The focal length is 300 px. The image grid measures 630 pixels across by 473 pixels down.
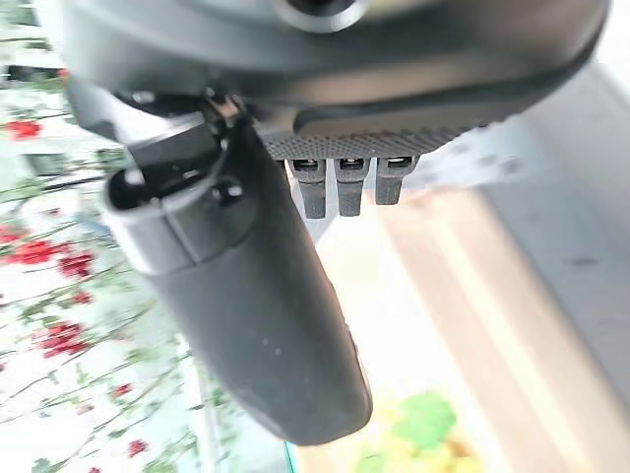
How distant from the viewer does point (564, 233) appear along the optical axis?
0.732 feet

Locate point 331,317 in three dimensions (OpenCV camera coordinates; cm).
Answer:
(0.5, 2.0, 8.1)

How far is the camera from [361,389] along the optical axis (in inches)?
3.97

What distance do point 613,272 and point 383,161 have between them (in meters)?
0.210

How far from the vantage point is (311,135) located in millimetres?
68

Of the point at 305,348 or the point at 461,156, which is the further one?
the point at 461,156

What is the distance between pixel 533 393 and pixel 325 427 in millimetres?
208

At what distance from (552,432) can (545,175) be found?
198 millimetres

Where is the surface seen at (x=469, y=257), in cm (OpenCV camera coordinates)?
(14.1, 1.1, 26.6)

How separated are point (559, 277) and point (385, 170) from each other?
0.194 metres

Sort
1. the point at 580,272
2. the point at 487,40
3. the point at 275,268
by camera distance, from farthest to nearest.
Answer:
the point at 580,272 > the point at 275,268 > the point at 487,40

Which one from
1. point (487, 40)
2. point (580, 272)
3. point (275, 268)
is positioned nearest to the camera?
point (487, 40)

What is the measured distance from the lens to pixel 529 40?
0.139 ft

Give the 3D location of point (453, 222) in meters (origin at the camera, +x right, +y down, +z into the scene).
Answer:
(0.136, -0.023, 0.284)

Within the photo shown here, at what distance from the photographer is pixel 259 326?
0.221ft

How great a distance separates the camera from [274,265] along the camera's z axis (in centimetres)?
6.3

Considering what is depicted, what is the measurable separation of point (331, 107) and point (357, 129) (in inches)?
0.47

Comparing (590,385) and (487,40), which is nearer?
(487,40)

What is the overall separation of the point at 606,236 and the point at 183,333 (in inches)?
12.14

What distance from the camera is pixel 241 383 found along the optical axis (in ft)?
0.250

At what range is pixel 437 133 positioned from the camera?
0.215ft

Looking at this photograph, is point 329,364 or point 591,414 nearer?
point 329,364

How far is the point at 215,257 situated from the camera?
56 mm
